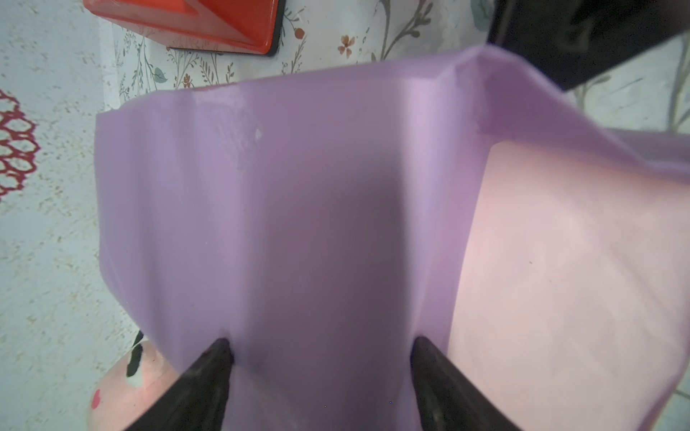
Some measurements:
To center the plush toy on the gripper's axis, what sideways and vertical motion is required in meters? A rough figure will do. 0.17 metres to the left, 0.14 metres down
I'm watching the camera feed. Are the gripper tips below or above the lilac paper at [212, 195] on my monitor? below
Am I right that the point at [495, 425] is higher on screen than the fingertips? no
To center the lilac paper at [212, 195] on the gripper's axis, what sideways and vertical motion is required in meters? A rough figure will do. 0.04 metres to the left, 0.05 metres up
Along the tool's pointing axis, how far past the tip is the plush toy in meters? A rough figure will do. 0.08 metres
